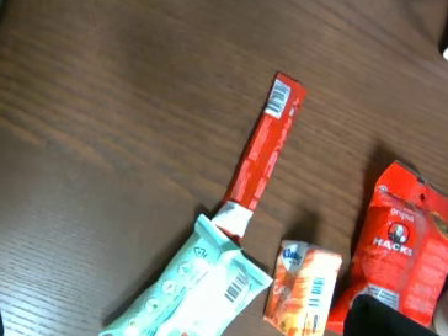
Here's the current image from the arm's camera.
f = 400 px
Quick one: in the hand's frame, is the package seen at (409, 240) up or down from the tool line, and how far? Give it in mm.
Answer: down by 124 mm
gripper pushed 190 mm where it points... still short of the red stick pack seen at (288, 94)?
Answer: yes
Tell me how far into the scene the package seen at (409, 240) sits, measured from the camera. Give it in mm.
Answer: 333 mm
